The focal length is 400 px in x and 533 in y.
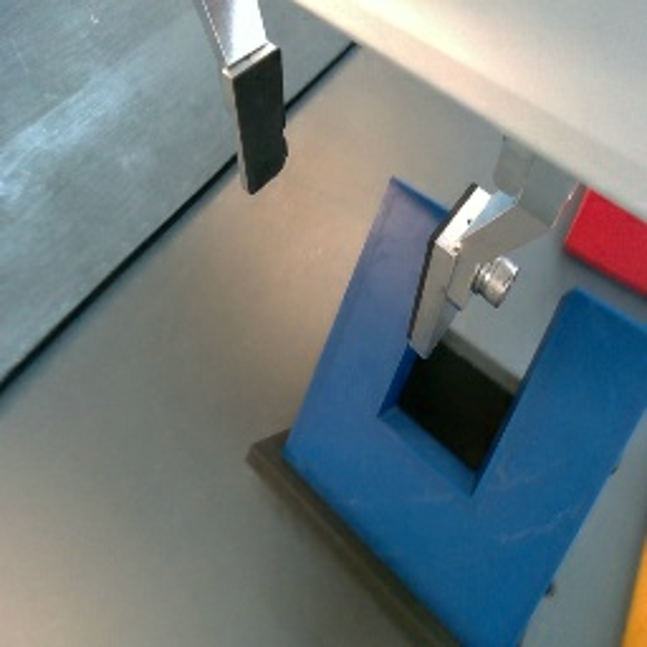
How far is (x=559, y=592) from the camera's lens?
172 millimetres

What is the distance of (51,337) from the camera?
0.798ft

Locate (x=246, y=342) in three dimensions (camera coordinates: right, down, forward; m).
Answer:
(-0.042, 0.009, 0.236)

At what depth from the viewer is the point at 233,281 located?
0.841ft

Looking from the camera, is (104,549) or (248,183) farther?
(104,549)

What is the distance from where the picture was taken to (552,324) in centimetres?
13.4

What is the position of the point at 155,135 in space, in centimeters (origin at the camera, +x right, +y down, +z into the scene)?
(-11.2, -9.8, 27.2)

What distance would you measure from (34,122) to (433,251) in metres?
0.25

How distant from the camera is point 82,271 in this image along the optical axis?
0.24m

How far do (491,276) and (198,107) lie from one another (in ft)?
0.81

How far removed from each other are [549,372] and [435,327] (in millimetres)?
40

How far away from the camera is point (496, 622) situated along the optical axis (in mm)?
135

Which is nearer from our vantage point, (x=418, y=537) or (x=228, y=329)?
(x=418, y=537)

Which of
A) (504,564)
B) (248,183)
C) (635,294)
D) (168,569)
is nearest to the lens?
(504,564)

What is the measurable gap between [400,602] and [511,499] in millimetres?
48

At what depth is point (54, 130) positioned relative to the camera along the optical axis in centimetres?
24.2

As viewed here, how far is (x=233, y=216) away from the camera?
28.2 cm

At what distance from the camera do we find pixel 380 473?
153 mm

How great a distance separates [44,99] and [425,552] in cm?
28.2

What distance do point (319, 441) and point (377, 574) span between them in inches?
1.73

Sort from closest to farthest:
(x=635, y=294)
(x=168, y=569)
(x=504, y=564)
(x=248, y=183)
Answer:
(x=504, y=564) < (x=248, y=183) < (x=168, y=569) < (x=635, y=294)

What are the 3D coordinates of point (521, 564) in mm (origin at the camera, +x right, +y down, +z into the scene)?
(69, 61, 132)

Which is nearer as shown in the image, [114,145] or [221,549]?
[221,549]
